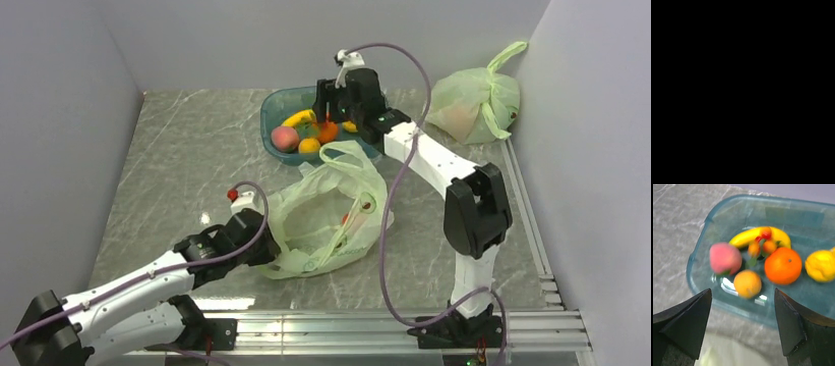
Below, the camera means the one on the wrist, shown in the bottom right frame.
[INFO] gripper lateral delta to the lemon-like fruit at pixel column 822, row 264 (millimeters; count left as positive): -145
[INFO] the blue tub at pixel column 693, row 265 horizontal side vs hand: left
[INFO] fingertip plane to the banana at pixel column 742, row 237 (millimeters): 207
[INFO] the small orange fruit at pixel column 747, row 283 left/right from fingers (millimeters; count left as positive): -6
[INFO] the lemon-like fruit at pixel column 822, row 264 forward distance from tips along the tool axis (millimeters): 112
